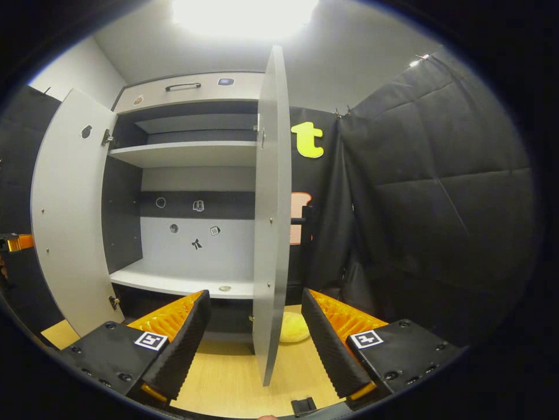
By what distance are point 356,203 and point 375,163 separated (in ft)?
1.046

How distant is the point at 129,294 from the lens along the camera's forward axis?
1.390ft

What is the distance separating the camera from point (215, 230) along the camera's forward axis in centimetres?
71.8

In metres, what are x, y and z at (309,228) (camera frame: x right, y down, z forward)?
(0.187, 0.131, 1.138)

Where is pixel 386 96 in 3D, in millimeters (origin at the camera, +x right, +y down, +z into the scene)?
(597, -673, 692)

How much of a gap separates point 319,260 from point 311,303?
107.1 centimetres

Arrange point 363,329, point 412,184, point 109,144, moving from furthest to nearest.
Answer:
point 412,184
point 109,144
point 363,329

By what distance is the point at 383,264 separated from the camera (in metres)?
0.811

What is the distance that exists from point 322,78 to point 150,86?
1.286 meters

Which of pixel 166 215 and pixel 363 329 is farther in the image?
pixel 166 215

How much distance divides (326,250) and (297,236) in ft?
0.720

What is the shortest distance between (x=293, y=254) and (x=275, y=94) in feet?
3.340

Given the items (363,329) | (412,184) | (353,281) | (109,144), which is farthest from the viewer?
(353,281)

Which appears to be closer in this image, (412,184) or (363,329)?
(363,329)

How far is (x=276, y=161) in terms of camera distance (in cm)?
21.3

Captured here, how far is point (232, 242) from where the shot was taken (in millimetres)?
728

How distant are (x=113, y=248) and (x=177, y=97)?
1.908ft

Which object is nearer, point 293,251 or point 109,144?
point 109,144

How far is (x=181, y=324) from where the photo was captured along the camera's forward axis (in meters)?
0.084

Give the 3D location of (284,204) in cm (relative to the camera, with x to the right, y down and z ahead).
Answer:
(0.6, -0.7, 20.6)

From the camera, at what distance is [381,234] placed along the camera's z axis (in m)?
0.847

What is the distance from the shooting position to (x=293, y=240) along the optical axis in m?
1.111

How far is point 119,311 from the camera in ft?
1.114
